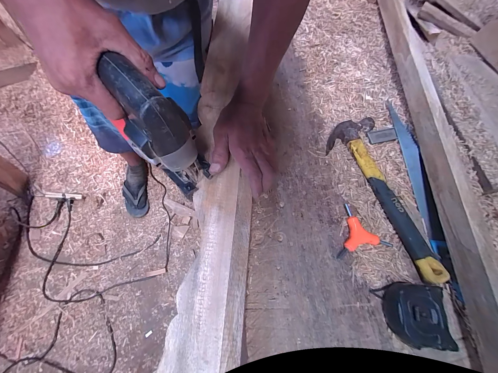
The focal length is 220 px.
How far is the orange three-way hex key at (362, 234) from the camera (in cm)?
37.7
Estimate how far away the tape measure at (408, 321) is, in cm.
32.7
